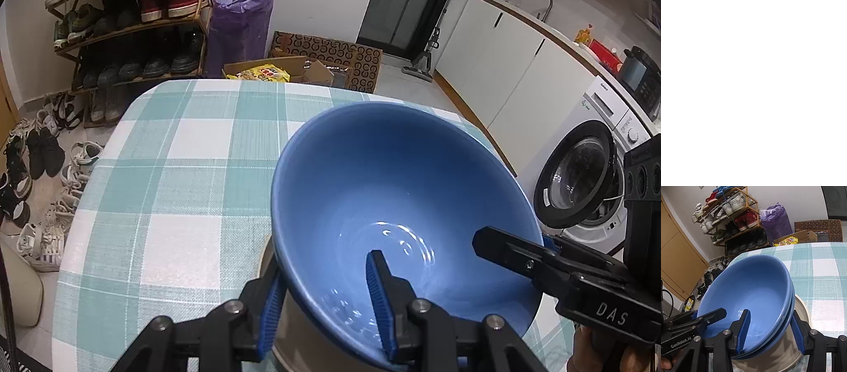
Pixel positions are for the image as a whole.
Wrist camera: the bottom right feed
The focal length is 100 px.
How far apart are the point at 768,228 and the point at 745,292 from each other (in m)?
0.719

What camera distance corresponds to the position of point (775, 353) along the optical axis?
15.7 cm

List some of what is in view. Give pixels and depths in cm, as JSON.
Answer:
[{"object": "cream plate", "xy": [802, 315], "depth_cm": 17.7}]

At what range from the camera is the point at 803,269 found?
0.942 feet

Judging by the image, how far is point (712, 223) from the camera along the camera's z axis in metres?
0.875

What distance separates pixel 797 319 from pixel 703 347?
3.54 inches

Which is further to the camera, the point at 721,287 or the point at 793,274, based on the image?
the point at 793,274

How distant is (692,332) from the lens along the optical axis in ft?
0.335

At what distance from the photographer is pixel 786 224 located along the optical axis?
2.664 ft

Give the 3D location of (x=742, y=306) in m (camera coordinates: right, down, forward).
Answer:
(-0.024, 0.056, 0.212)

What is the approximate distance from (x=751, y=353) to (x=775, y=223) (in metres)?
0.824

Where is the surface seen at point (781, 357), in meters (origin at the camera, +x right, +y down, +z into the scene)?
(0.047, 0.144, 0.147)

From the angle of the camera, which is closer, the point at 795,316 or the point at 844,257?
the point at 795,316

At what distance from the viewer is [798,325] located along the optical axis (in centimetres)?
8.0

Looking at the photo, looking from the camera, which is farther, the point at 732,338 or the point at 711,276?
the point at 711,276

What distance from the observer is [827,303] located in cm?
18.7

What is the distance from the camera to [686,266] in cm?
166.6

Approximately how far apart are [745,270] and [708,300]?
9.8 cm
